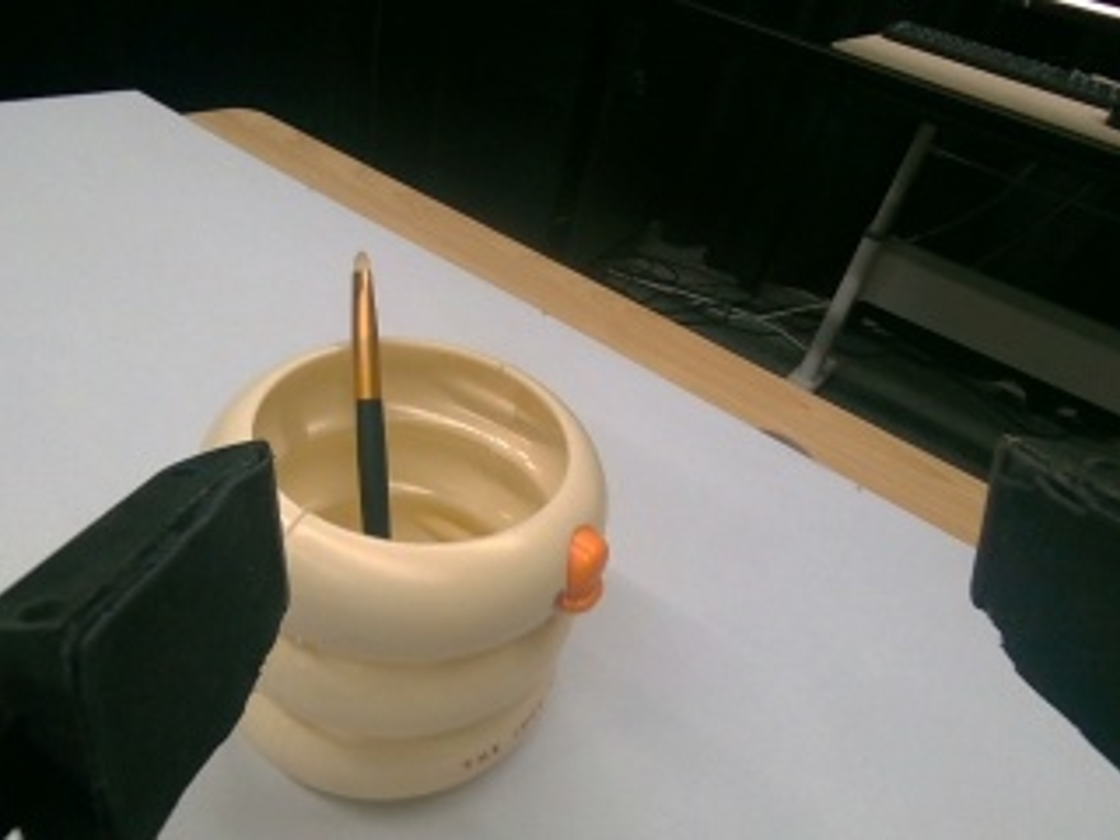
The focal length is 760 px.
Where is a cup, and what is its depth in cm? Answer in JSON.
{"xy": [418, 579], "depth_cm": 16.3}
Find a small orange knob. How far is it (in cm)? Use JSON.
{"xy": [582, 565], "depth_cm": 18.1}
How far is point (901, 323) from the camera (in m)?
1.970
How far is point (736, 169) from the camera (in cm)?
202.1
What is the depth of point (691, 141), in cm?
204.0
